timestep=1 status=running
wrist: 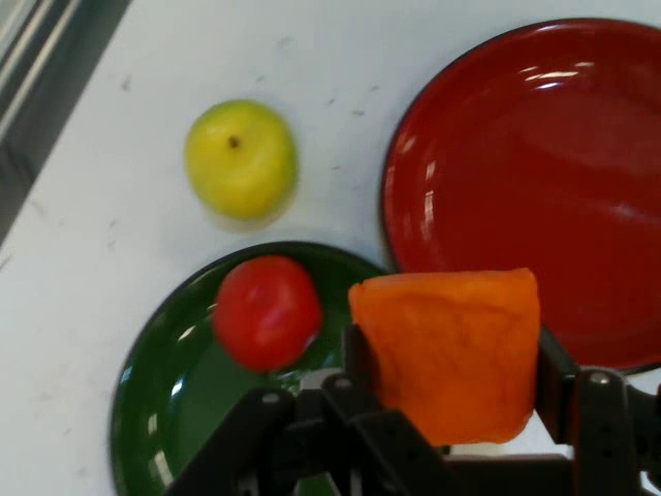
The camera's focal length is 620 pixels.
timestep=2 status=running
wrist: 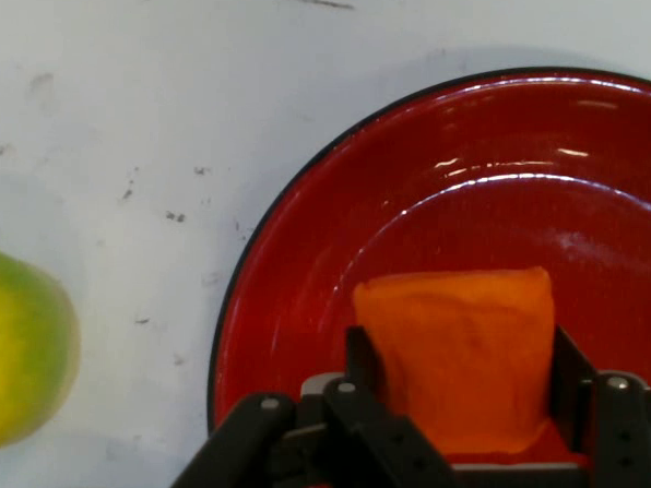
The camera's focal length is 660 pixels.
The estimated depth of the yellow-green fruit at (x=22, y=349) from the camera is 24.2 cm.
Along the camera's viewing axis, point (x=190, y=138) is 31.1 cm out.
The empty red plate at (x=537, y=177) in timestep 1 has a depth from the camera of 43.3 cm.
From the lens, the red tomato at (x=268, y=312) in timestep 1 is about 38.3 cm away.
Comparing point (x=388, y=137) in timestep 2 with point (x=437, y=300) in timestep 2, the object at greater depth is point (x=388, y=137) in timestep 2.
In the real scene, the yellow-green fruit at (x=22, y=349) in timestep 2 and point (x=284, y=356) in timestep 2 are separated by 9.6 cm, point to point.
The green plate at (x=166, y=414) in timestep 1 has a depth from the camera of 42.9 cm.
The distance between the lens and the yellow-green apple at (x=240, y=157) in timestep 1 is 41.9 cm.
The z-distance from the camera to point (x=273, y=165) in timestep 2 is 30.3 cm.
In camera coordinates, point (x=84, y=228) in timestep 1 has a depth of 51.0 cm.
